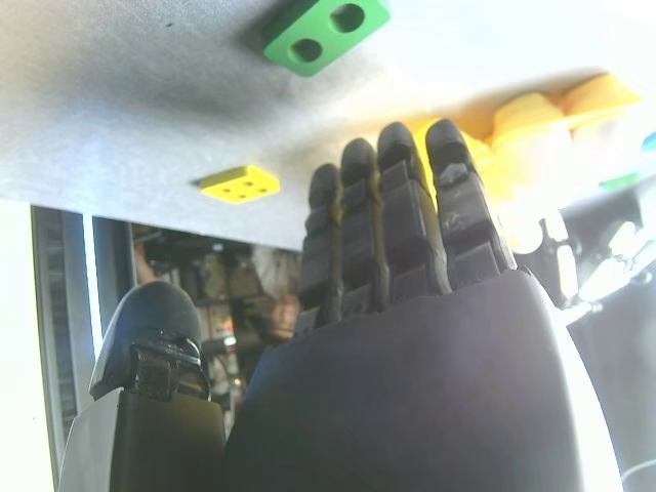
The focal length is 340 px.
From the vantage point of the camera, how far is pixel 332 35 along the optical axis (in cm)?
11.6

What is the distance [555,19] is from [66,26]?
18.2 centimetres

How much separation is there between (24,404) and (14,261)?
14.1 cm

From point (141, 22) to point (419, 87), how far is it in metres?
0.121

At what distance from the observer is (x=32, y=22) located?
96 millimetres

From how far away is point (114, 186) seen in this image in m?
0.209

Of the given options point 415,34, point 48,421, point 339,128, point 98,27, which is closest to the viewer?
point 98,27

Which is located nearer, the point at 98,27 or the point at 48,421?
the point at 98,27

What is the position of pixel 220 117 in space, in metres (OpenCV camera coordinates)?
(-0.062, -0.070, 0.162)

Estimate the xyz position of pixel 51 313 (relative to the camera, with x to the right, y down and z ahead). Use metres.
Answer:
(-0.318, 0.055, 0.353)

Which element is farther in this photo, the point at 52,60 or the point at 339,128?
the point at 339,128

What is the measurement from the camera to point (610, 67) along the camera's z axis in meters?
0.185

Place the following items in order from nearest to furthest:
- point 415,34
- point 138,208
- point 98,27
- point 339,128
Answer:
point 98,27
point 415,34
point 339,128
point 138,208

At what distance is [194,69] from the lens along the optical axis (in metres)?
0.129

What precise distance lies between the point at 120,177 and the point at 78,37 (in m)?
0.110

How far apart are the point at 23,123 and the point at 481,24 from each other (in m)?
0.195

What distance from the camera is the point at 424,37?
0.137 m

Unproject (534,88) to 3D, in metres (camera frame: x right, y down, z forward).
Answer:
(0.105, -0.099, 0.191)

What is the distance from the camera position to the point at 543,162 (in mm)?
193

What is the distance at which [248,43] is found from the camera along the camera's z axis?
12.2 cm

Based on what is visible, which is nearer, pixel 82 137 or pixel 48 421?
pixel 82 137

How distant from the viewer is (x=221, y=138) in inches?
7.13

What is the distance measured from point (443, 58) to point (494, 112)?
0.074m
